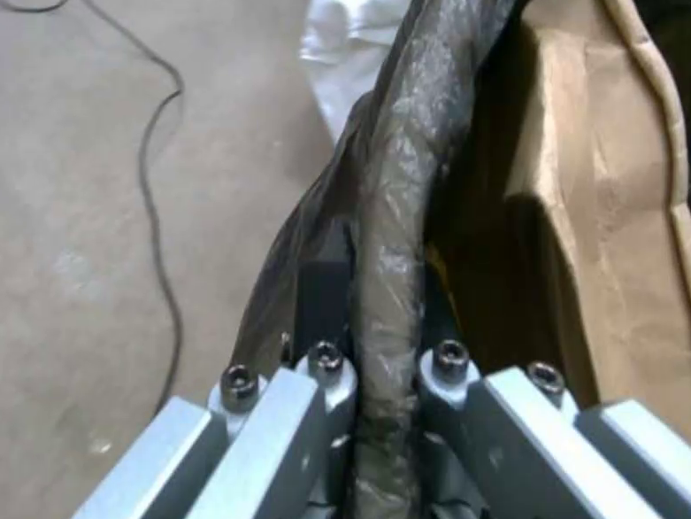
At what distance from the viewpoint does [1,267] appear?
60.7 cm

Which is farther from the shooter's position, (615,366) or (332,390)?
(615,366)

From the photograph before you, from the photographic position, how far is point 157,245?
2.153 feet

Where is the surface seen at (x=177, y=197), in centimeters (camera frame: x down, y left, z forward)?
(-7.9, 28.7, 71.9)

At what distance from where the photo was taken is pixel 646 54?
120mm

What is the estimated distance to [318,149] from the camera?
32.38 inches

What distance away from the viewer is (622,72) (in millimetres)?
122

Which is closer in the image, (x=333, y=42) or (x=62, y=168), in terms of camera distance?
(x=333, y=42)

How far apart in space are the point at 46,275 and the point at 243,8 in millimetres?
772

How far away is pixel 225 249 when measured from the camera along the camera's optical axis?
2.176ft

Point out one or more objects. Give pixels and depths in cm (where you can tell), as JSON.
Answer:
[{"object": "trash bin", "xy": [444, 93]}, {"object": "brown paper bag", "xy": [603, 199], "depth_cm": 12.2}]

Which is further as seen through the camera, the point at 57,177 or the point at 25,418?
the point at 57,177

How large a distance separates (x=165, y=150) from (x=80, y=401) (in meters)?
0.401

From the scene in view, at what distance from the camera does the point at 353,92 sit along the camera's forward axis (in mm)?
659

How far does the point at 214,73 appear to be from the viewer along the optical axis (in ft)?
3.117

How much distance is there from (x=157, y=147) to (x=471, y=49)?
78.3cm

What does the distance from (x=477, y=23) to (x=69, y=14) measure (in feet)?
4.188

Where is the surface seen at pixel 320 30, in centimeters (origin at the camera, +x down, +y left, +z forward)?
(-24.8, 3.6, 62.0)
